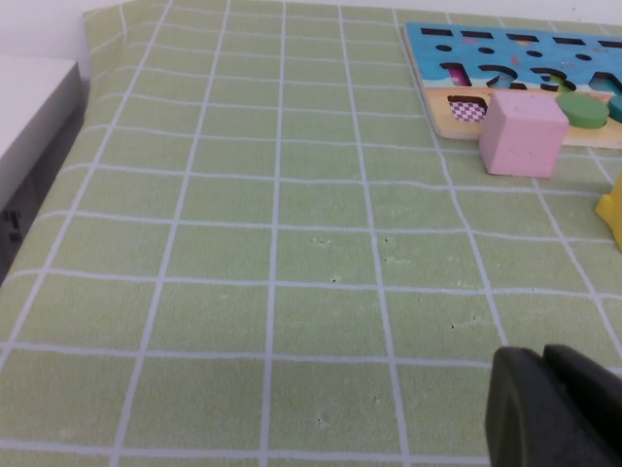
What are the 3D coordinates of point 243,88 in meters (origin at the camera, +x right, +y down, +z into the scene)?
(-0.048, -0.105, 0.411)

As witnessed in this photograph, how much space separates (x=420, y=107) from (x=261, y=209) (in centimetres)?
16.0

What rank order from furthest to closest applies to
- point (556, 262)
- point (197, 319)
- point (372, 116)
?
point (372, 116) > point (556, 262) > point (197, 319)

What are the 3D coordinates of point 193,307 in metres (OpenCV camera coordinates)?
(-0.050, 0.029, 0.247)

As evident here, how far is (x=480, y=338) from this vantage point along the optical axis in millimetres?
248

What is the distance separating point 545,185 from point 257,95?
19.5cm

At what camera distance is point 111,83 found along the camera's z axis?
15.65 inches

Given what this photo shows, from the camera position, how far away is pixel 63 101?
52.6cm

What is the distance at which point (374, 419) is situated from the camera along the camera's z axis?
0.699ft

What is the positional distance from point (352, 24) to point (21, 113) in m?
0.281

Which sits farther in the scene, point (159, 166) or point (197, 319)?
point (159, 166)

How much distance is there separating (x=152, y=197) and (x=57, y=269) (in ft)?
0.210

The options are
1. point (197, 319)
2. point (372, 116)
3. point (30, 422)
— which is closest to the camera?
point (30, 422)

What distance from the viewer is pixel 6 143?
43.8 cm

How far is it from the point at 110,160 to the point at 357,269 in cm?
15.4

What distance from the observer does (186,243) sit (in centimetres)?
27.9

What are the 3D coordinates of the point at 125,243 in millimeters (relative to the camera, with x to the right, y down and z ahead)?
(-87, 2, 275)

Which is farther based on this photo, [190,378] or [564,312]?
[564,312]

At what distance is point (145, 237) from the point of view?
28.0cm

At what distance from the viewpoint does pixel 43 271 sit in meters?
0.256

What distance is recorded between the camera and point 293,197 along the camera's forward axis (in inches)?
12.41

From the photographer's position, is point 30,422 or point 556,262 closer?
point 30,422

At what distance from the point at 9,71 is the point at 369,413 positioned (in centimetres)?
47.4
